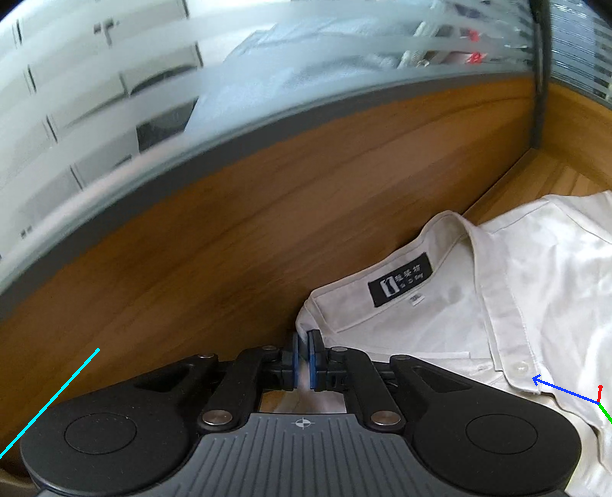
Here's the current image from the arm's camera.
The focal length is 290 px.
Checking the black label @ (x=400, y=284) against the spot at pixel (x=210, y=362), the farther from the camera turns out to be the black label @ (x=400, y=284).
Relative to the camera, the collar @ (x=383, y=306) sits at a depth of 7.2 inches.
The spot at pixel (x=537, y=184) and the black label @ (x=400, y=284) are 10.4 inches apart.
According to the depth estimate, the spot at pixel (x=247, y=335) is 5.9 inches from the camera.
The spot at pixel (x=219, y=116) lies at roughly 3.7 inches from the camera.
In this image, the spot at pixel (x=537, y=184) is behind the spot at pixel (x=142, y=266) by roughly 6.6 inches.
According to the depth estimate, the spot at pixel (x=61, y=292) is 3.0 inches from the camera.
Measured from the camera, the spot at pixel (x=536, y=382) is 4.8 inches away.
